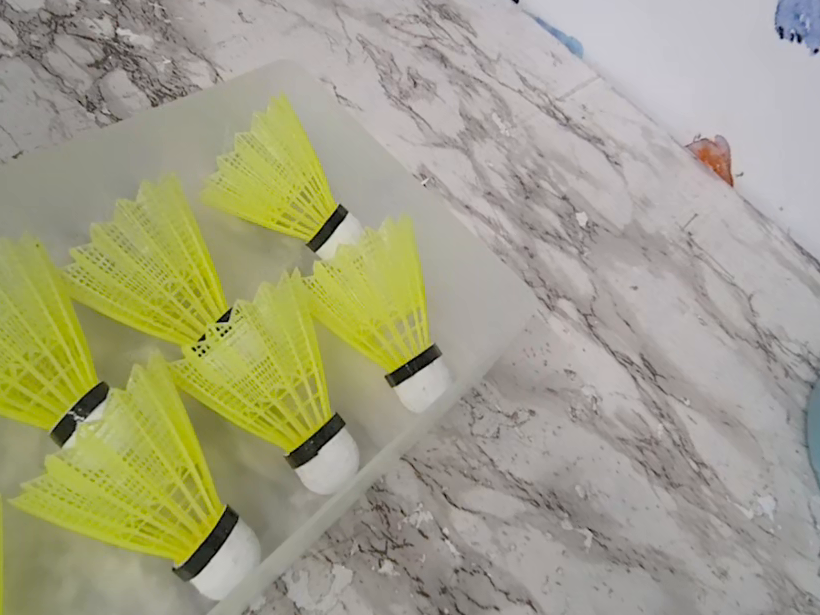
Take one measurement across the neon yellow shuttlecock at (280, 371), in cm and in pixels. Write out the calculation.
Actual span ≈ 6.8 cm
Endpoints: (227, 318), (356, 446)
Span in the image = √((356 - 227)² + (446 - 318)²) = 182 px
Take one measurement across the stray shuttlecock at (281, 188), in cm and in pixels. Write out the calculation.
Actual span ≈ 4.4 cm
Endpoints: (234, 215), (321, 166)
Span in the image = √((321 - 234)² + (215 - 166)²) = 100 px
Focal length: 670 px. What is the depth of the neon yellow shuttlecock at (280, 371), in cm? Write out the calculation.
Depth = focal length × actual span / span in the image = 670 × 6.8 / 182 = 25.0 cm
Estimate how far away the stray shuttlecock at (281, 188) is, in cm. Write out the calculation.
Depth = focal length × actual span / span in the image = 670 × 4.4 / 100 = 29.5 cm
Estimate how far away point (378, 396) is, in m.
0.303
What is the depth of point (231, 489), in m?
0.262
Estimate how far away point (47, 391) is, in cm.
21.1
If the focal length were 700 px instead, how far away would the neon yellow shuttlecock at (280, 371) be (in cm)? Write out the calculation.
Depth = focal length × actual span / span in the image = 700 × 6.8 / 182 = 26.2 cm
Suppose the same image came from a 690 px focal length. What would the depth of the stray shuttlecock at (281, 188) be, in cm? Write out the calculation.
Depth = focal length × actual span / span in the image = 690 × 4.4 / 100 = 30.4 cm
